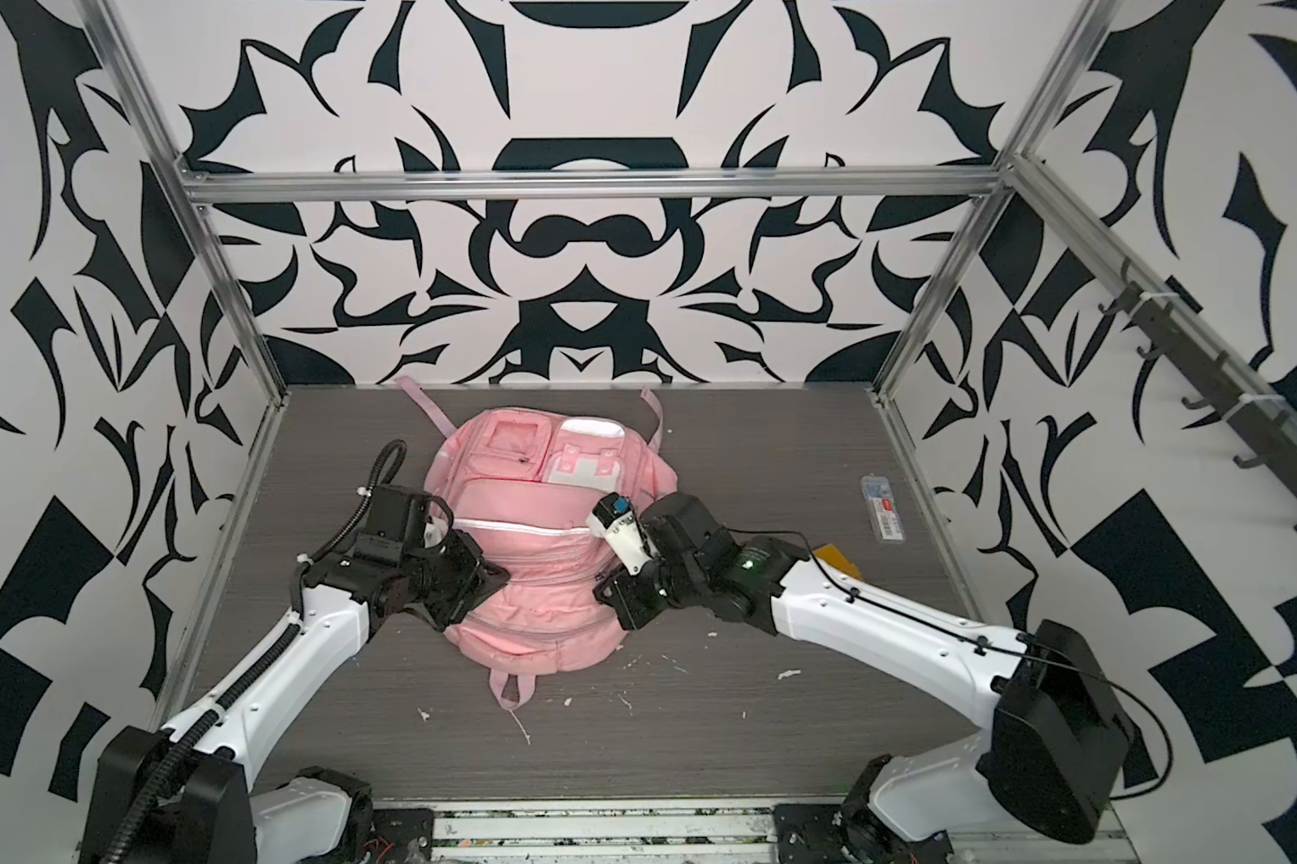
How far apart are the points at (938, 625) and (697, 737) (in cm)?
43.7
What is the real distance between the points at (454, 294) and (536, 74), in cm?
38.0
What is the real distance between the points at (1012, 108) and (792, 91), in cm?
31.4
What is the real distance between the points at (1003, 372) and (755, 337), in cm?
39.7
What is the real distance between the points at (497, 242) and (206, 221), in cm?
45.4
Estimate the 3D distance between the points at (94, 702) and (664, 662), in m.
0.726
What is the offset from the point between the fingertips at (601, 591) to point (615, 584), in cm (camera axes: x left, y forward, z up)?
-0.8, -10.8, 3.1
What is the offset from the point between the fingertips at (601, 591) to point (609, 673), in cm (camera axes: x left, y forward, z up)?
-1.5, 6.5, -12.8
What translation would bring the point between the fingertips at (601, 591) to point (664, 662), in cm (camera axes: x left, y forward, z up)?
-9.4, 7.6, -11.6
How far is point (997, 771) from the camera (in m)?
0.456
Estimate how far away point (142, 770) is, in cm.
41.3
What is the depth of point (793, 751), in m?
0.831
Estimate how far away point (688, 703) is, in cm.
86.6
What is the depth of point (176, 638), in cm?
96.5
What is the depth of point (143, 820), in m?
0.377
